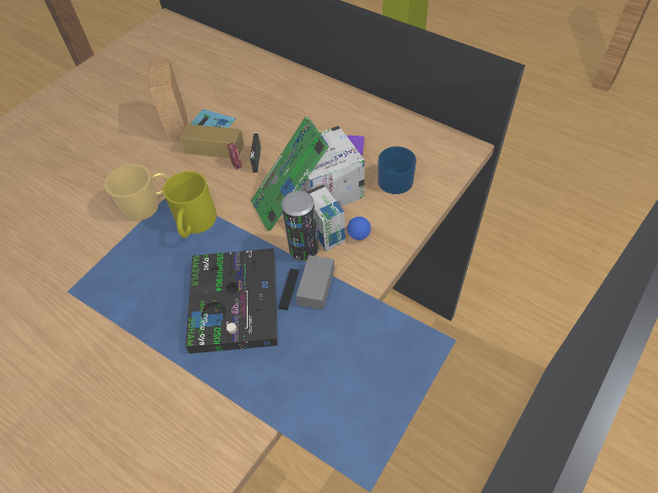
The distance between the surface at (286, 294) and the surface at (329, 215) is 152 millimetres.
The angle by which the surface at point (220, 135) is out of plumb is 90°.
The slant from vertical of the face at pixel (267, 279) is 90°.
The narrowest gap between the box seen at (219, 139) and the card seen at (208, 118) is 26 millimetres.
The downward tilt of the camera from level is 54°.
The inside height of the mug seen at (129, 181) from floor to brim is 73 millimetres.
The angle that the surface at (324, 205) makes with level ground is 0°.
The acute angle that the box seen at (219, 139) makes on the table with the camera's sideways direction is 10°.
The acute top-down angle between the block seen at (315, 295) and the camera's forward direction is 17°.
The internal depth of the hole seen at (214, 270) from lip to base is 7 millimetres.
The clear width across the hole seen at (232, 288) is 23 millimetres.
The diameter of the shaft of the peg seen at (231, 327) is 15 millimetres.
